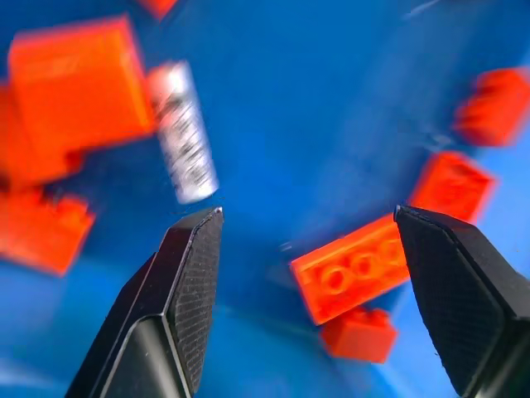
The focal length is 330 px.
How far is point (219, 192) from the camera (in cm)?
13.1
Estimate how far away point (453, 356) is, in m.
0.072
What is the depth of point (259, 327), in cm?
14.4
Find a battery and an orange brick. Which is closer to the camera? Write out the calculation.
Battery: at (183, 138), depth ~ 11.3 cm
Orange brick: at (346, 273), depth ~ 13.5 cm
Compare the depths: 11.3 < 13.5
Closer to the camera: battery
